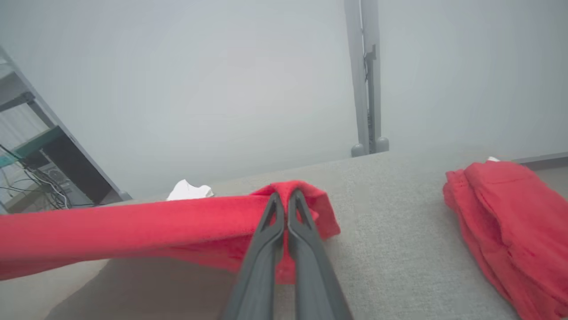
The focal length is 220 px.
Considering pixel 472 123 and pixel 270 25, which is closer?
pixel 270 25

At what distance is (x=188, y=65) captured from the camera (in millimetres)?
587

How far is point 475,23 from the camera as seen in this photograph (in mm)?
471

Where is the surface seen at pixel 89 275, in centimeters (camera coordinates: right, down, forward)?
(-30.1, 15.1, 32.9)

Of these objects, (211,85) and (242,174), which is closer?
(211,85)

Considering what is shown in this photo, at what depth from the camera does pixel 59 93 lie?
663 millimetres

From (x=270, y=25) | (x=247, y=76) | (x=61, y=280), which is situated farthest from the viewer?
(x=247, y=76)

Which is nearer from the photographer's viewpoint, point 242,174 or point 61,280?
point 61,280

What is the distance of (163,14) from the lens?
521 mm

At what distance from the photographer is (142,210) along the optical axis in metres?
0.13

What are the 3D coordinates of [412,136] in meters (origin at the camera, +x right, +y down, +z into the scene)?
(0.390, -0.128, 0.659)

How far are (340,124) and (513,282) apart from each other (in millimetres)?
542

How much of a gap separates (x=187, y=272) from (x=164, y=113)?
1.858 feet

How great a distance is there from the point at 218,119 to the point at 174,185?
0.36 m

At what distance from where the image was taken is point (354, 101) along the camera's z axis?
606mm

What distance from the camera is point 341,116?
63.3cm

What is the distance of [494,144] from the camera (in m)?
0.64

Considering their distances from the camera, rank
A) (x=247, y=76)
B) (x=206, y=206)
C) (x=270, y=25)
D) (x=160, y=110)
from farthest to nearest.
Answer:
(x=160, y=110), (x=247, y=76), (x=270, y=25), (x=206, y=206)

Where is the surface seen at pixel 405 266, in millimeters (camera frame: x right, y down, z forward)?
(123, 90, 220)

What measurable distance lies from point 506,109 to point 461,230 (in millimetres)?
608

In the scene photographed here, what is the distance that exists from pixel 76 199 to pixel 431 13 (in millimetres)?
1972

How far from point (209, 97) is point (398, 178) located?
0.55 metres

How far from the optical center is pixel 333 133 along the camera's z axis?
66.5 cm
